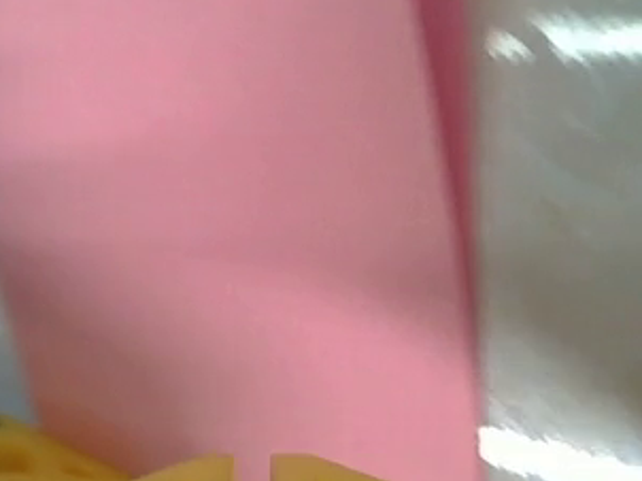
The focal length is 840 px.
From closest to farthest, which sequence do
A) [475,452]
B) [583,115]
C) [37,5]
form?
[583,115] < [475,452] < [37,5]

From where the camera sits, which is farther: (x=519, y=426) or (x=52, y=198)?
(x=52, y=198)

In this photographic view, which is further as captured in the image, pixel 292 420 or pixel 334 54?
pixel 292 420

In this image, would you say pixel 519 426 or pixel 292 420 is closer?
pixel 519 426

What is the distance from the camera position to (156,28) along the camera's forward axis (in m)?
0.13

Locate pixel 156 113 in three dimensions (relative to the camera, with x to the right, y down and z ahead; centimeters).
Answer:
(-2.7, -2.1, 13.3)

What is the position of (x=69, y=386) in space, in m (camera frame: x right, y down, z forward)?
(-0.050, 0.029, 0.165)

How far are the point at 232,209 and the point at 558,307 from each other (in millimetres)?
51

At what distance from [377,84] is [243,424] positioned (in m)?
0.06

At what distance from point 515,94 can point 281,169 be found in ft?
0.12

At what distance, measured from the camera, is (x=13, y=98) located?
15.2 centimetres

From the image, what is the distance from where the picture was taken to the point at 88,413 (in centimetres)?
16.3

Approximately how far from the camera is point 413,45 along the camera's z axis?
4.16 inches

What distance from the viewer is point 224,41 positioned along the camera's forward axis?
122 mm

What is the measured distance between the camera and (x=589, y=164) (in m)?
0.10

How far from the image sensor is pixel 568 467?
110mm

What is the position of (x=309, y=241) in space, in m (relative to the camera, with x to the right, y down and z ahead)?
(-0.002, 0.000, 0.123)

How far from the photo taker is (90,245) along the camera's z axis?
5.92 inches

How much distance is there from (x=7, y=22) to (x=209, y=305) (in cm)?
6.5

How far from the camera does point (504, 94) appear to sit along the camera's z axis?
0.10 meters

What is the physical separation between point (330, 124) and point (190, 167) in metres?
0.03

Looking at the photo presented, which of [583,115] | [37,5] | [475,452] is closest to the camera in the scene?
[583,115]

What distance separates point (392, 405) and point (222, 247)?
35mm
